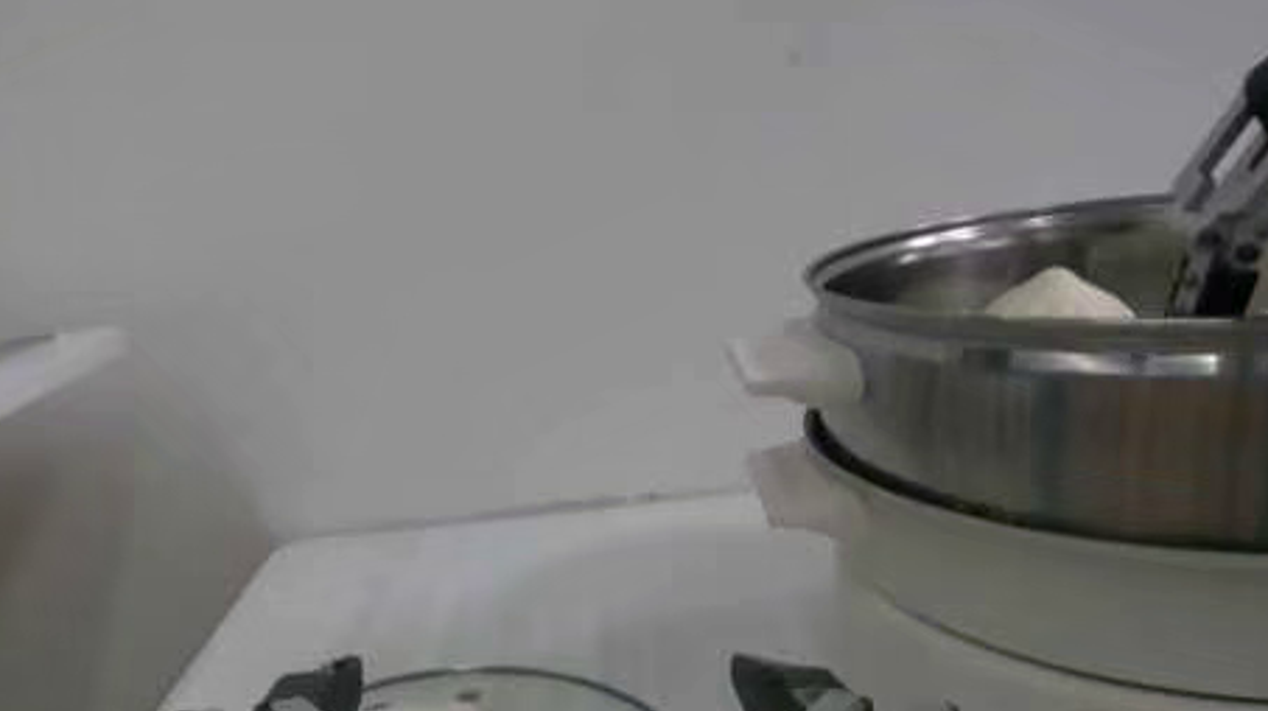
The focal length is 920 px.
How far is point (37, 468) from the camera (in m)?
0.79
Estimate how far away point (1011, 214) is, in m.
0.50
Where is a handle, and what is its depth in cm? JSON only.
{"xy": [793, 362], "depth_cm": 37.9}
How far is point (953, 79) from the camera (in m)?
0.64
